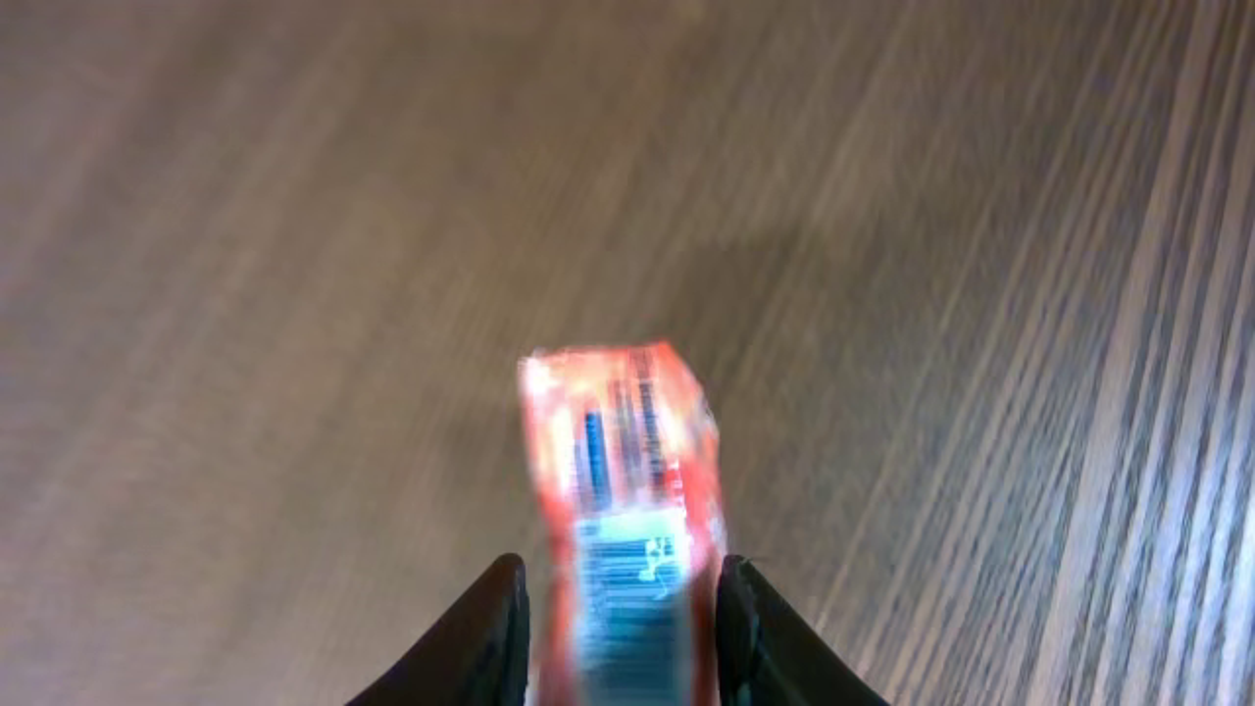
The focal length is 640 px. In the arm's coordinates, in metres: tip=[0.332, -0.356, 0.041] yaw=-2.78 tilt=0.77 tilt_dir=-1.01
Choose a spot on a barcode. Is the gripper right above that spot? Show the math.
Barcode: at (634, 648)
Spot straight below the gripper: (619, 585)
Error right in the image: about 0.003 m
Error up in the image: about -0.008 m
Image right, in the arm's axes = (cos(yaw), sin(yaw)) = (cos(-2.78), sin(-2.78)) = (-0.935, -0.354)
Image up, in the arm's axes = (-sin(yaw), cos(yaw)) = (0.354, -0.935)
Move = error right * image right + error up * image up = 0.003 * (-0.935, -0.354) + (-0.008) * (0.354, -0.935) = (-0.006, 0.006) m
Goal = tip + move = (0.332, -0.356) + (-0.006, 0.006) = (0.326, -0.350) m
Distance to move = sqrt((-0.006)^2 + 0.006^2) = 0.008 m
Lined up (within 0.02 m)? 0.008 < 0.02, so yes
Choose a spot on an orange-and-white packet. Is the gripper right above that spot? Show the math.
Orange-and-white packet: at (616, 414)
Spot straight below the gripper: (619, 585)
Error right in the image: about 0.002 m
Error up in the image: about 0.023 m
Image right, in the arm's axes = (cos(yaw), sin(yaw)) = (cos(-2.78), sin(-2.78)) = (-0.935, -0.354)
Image up, in the arm's axes = (-sin(yaw), cos(yaw)) = (0.354, -0.935)
Move = error right * image right + error up * image up = 0.002 * (-0.935, -0.354) + 0.023 * (0.354, -0.935) = (0.006, -0.022) m
Goal = tip + move = (0.332, -0.356) + (0.006, -0.022) = (0.338, -0.378) m
Distance to move = sqrt(0.006^2 + (-0.022)^2) = 0.023 m
Lined up (within 0.02 m)? 0.023 >= 0.02, so no
